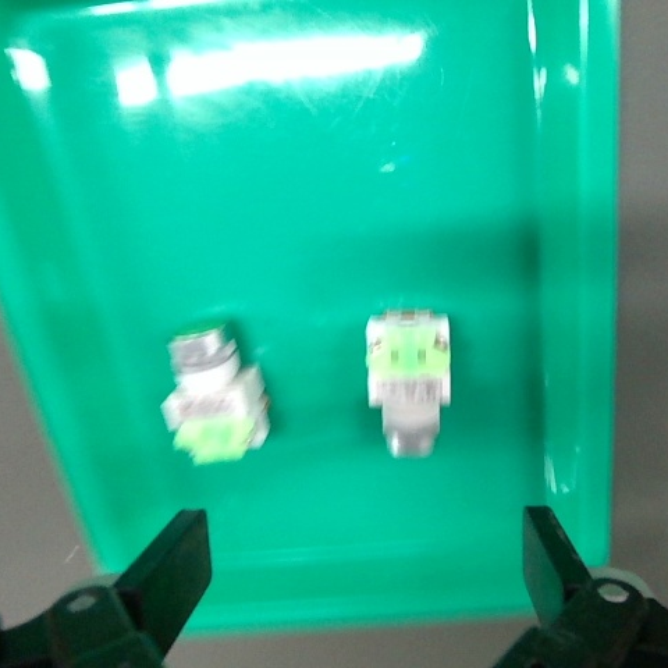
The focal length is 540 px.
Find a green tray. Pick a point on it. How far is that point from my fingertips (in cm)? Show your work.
Where the fingertips would meet: at (368, 543), depth ~ 16.4 cm
Green tray: at (294, 170), depth ~ 23.9 cm
Forward = object depth - fingertip depth = 23.9 - 16.4 = 7.5 cm
Right of the fingertips ~ -3.8 cm
Down from the fingertips ~ -13.7 cm
Distance = sqrt(forward**2 + right**2 + down**2) = sqrt(7.5**2 + (-3.8)**2 + (-13.7)**2) = 16.1 cm
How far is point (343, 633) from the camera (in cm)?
33.2
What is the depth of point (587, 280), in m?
0.22
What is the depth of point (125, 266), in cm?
25.5
